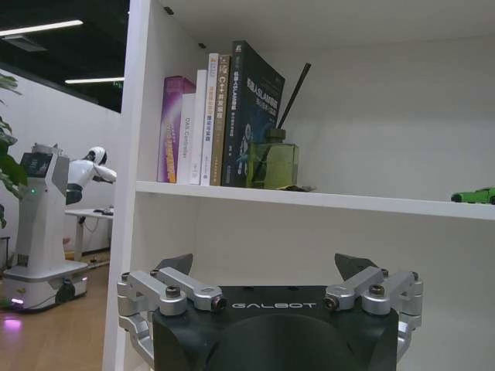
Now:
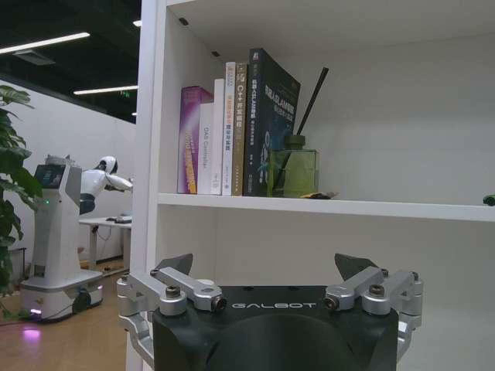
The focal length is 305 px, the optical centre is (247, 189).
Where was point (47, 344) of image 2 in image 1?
[28, 334]
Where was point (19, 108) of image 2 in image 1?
[6, 94]
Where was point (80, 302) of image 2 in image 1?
[63, 293]
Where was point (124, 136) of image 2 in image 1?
[115, 127]
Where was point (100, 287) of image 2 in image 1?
[84, 278]
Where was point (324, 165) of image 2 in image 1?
[305, 160]
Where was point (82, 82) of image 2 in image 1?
[73, 71]
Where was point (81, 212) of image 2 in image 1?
[68, 203]
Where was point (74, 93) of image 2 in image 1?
[66, 81]
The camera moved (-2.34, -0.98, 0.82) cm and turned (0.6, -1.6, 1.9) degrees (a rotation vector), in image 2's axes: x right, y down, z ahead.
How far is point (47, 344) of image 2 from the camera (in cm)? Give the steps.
Match in image 1: (28, 334)
Lens distortion: small
Without the rotation = (28, 334) rotated by (-0.6, 1.6, -1.9) degrees = (44, 342)
Parallax in x = 44 - 47 = -3 px, too small to triangulate
Estimated depth ≈ 204.3 cm
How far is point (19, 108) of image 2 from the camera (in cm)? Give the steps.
Match in image 1: (6, 94)
Lens distortion: small
Without the rotation = (6, 94) rotated by (-0.6, 1.6, -1.9) degrees = (17, 107)
Parallax in x = 17 - 19 = -2 px, too small to triangulate
Estimated depth ≈ 324.8 cm
